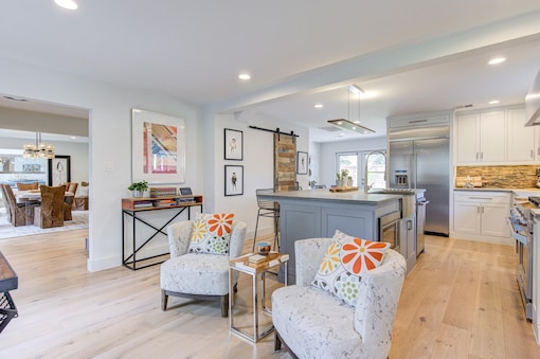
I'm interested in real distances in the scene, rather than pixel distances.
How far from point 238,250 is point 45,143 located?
9.56 metres

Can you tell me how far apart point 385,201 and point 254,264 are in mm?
1492

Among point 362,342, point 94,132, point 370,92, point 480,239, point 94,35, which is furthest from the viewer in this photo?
point 480,239

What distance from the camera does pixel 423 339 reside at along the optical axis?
7.04ft

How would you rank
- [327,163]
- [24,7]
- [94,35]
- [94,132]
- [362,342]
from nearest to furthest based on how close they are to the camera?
[362,342] < [24,7] < [94,35] < [94,132] < [327,163]

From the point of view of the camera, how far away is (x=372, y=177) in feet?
31.3

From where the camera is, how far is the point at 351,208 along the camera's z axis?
2.77 metres

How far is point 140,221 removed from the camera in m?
3.99

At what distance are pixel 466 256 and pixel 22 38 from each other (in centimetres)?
575

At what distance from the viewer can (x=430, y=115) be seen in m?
5.39

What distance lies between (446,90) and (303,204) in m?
2.76

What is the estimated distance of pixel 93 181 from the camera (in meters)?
3.52

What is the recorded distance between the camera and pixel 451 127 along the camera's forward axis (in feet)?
17.1

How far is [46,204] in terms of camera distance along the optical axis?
19.7 ft

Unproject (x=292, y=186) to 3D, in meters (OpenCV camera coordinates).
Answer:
(0.50, 0.16, 6.39)

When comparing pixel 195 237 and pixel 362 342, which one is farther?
pixel 195 237

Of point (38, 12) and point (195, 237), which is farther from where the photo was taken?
point (195, 237)

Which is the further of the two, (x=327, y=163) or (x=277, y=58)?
(x=327, y=163)

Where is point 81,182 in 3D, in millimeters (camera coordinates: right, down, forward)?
(-6520, 104, 9673)

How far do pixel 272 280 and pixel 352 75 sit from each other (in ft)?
7.95

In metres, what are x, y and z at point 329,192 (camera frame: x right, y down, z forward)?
(0.80, 0.17, 3.86)

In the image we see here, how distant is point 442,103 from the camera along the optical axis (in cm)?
473

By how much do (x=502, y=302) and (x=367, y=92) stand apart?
2.89 metres
